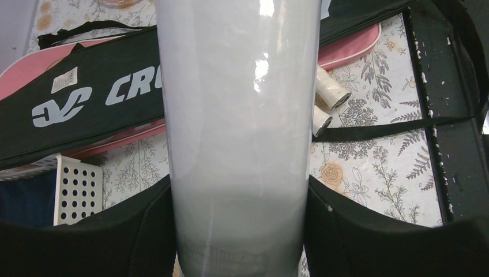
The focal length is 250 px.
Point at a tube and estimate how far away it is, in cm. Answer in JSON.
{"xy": [238, 44], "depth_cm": 7.5}
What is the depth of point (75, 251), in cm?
5.0
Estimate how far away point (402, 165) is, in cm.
30.0
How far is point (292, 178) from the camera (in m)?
0.094
